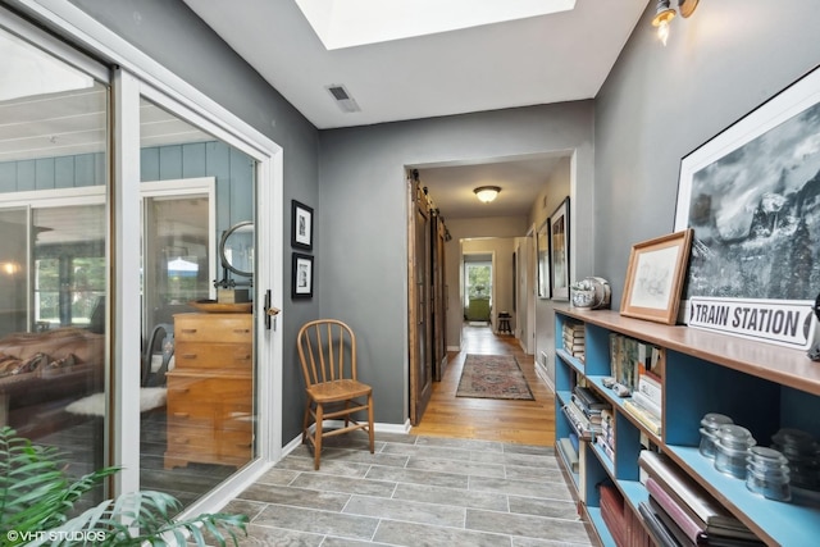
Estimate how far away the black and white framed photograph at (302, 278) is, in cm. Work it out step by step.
Edges: (303, 253), (302, 299)
True size ≈ 34.8 cm
Size in pixels = √((303 - 302)² + (299 - 253)²) = 46 px
Focal length ≈ 350 px
Depth = focal length · true size / size in pixels = 350 · 34.8 / 46 = 264.8 cm
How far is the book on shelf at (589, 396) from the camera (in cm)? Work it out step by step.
Edges: (574, 387), (611, 409)
True size ≈ 20.8 cm
Size in pixels = √((611 - 574)² + (409 - 387)²) = 43 px
Depth = focal length · true size / size in pixels = 350 · 20.8 / 43 = 169.3 cm
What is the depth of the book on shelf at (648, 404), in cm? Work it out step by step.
Edges: (631, 394), (662, 417)
True size ≈ 12.1 cm
Size in pixels = √((662 - 631)² + (417 - 394)²) = 39 px
Depth = focal length · true size / size in pixels = 350 · 12.1 / 39 = 108.6 cm
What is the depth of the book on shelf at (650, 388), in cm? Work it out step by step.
Edges: (640, 374), (660, 406)
True size ≈ 11.9 cm
Size in pixels = √((660 - 640)² + (406 - 374)²) = 38 px
Depth = focal length · true size / size in pixels = 350 · 11.9 / 38 = 109.6 cm
